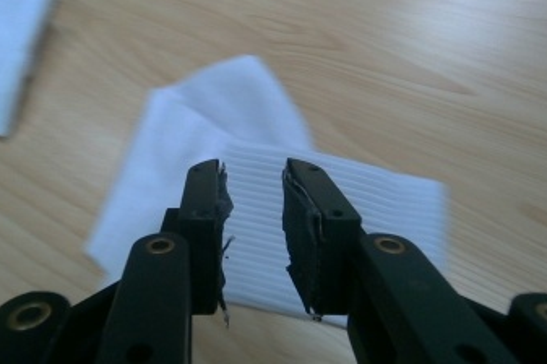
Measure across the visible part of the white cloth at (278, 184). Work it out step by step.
Real size: about 10.5 cm
Opposite edges: (256, 307), (293, 104)
Size in pixels = sqrt((293 - 256)^2 + (307 - 104)^2) = 206 px
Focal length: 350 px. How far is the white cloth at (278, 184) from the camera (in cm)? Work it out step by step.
Distance = focal length * real size / size in pixels = 350 * 10.5 / 206 = 17.8 cm
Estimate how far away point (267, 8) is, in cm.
22.0
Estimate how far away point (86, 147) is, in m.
0.186
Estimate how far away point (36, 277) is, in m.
0.160
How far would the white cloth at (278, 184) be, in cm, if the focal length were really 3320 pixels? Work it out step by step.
Distance = focal length * real size / size in pixels = 3320 * 10.5 / 206 = 169.2 cm
